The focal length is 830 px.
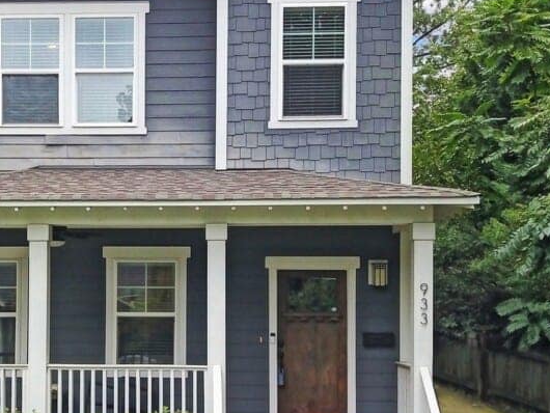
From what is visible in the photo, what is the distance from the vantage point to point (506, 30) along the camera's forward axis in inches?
514

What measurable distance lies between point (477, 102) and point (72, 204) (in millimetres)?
8117

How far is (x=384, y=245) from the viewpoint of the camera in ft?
32.7

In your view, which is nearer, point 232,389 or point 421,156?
point 232,389

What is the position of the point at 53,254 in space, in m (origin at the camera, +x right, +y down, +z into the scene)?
(-2.68, 0.58, 9.76)

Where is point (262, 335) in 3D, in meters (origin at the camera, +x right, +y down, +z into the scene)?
(-0.16, 1.53, 9.80)

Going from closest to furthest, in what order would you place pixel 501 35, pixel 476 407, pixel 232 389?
pixel 232 389
pixel 501 35
pixel 476 407

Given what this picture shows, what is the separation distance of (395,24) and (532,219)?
3.02 metres

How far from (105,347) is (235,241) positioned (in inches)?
78.7

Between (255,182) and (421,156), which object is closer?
(255,182)

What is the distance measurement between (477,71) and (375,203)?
6427 mm

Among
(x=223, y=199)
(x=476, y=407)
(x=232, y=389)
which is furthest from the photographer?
(x=476, y=407)

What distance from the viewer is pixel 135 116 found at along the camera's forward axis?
10.1 m

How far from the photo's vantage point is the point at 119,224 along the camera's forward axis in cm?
852

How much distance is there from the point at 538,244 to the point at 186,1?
5015mm

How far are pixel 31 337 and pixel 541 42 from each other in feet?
28.5

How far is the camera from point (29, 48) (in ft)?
33.0

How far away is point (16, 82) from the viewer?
10053 mm

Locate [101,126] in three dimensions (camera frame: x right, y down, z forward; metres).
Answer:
(-2.15, -0.99, 10.06)

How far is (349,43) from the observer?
10073 mm

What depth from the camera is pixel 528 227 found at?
8.41 metres

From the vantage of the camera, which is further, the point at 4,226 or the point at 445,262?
the point at 445,262

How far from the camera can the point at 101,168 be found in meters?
9.98
